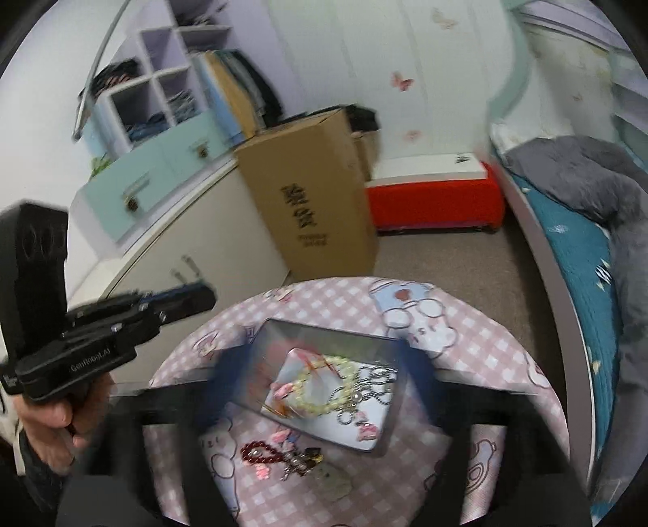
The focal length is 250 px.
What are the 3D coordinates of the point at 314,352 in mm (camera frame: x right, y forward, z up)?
(-10, 264, -97)

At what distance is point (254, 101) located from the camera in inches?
43.07

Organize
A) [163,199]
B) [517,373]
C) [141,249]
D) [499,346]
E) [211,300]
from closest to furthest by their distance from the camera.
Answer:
1. [211,300]
2. [517,373]
3. [499,346]
4. [141,249]
5. [163,199]

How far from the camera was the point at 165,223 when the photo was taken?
28.41 inches

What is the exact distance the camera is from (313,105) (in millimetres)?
1336

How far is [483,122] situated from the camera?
107.7 centimetres

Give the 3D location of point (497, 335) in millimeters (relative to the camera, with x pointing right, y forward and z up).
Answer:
(182, 209, -75)

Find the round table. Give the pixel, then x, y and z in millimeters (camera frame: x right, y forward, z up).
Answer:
[506,365], at (181, 184, -100)

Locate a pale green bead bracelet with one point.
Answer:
(324, 389)

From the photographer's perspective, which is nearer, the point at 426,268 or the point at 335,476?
the point at 335,476

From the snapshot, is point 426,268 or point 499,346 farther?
point 426,268

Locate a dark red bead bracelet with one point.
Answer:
[259, 450]

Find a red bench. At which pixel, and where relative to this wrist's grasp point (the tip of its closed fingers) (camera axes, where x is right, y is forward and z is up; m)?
(433, 199), offset (0.577, 1.067, 0.378)

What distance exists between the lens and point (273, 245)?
128.5 cm

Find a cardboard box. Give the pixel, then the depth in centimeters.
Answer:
[308,195], 101.2 centimeters

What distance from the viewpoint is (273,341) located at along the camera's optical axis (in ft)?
0.837

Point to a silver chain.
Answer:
(365, 389)

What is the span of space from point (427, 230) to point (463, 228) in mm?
231

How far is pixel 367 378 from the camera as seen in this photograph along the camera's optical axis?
22.8 cm

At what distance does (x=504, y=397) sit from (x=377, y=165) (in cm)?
153.6

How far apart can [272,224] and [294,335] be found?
0.994 metres

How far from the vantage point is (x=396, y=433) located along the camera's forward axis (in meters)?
0.181

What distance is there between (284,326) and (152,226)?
0.803 meters
